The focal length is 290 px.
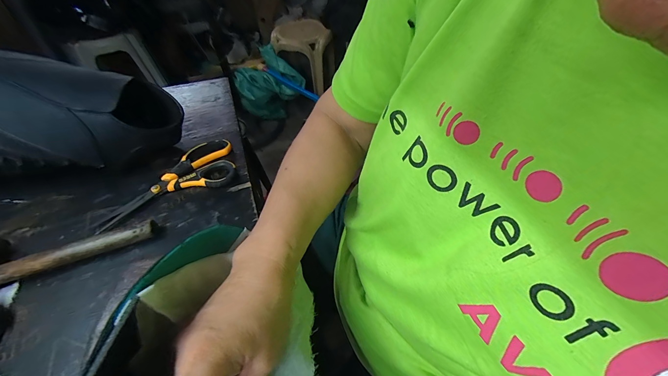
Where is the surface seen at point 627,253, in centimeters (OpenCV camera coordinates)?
(12.7, 2.8, 12.5)

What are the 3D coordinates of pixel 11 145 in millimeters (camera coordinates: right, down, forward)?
(-400, -52, 356)

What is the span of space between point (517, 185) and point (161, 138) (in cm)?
44.6

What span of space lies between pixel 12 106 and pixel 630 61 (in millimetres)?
562

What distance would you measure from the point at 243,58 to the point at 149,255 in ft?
4.884

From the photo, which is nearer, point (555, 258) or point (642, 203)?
point (642, 203)

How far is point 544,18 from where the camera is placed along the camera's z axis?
0.475ft

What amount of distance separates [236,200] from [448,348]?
29.8 cm

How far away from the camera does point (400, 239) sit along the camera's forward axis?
24.1 cm

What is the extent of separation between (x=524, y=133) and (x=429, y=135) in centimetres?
5.4

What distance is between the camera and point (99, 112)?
37.6cm

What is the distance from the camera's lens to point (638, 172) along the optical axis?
0.421ft

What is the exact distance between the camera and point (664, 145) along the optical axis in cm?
12.1

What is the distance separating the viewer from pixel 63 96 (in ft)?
1.208

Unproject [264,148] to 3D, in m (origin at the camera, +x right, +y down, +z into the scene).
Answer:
(-0.372, -0.214, 1.543)

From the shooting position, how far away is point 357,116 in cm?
29.5

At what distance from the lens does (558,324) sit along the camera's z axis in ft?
0.490

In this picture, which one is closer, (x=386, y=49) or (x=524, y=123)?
(x=524, y=123)

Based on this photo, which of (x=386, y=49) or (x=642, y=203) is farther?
(x=386, y=49)

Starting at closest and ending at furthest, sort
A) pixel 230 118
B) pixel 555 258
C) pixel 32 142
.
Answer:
pixel 555 258, pixel 32 142, pixel 230 118

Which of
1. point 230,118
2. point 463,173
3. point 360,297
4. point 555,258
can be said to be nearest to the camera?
point 555,258

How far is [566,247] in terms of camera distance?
0.146 meters
